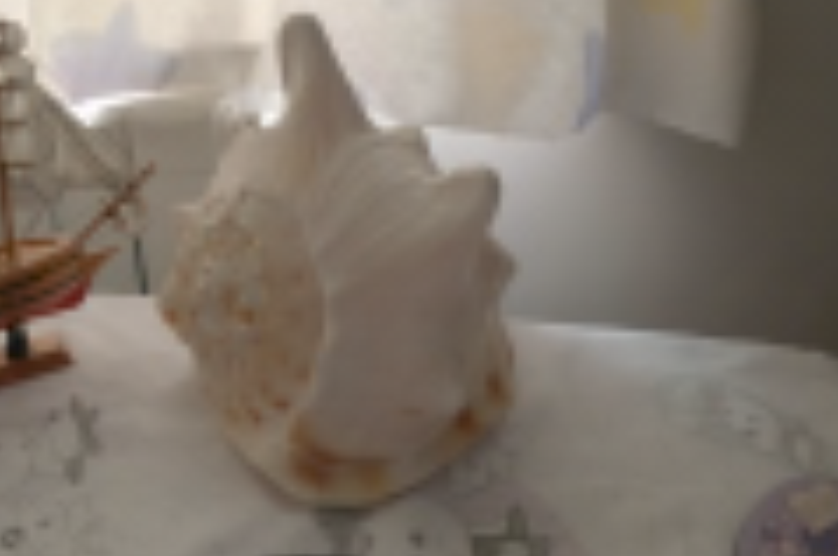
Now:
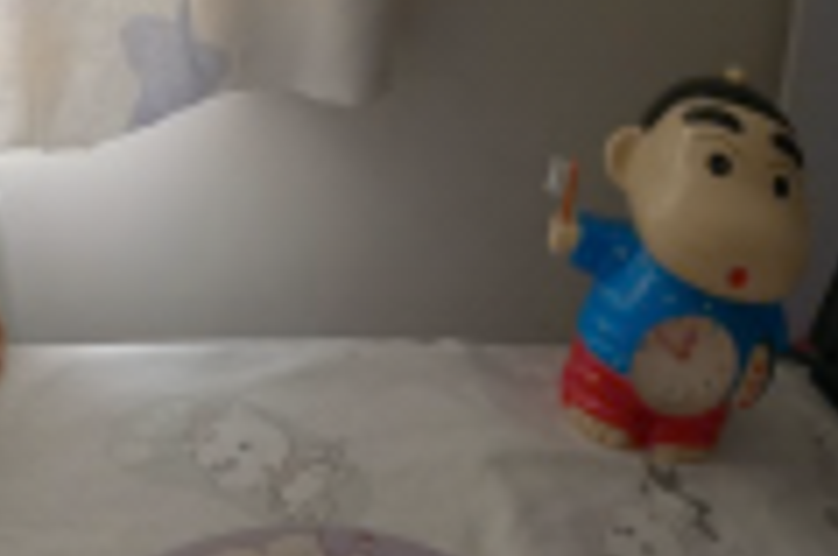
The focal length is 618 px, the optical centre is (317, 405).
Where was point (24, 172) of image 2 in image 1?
hidden
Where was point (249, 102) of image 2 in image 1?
[615, 123]
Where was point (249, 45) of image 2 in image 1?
[626, 73]
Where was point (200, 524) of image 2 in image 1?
[766, 476]
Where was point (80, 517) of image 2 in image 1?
[686, 471]
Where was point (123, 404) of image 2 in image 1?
[648, 379]
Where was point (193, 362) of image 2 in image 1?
[674, 349]
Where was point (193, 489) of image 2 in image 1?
[745, 450]
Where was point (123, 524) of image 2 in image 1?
[719, 476]
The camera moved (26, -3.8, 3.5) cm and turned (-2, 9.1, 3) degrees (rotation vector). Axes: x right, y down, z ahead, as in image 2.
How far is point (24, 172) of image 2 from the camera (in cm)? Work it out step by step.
Match in image 1: hidden, so can't triangulate
Depth by eye ≈ 54.3 cm
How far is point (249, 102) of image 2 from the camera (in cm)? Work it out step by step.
Match in image 1: (615, 123)
Lens distortion: too large to triangulate
Depth by eye ≈ 52.5 cm
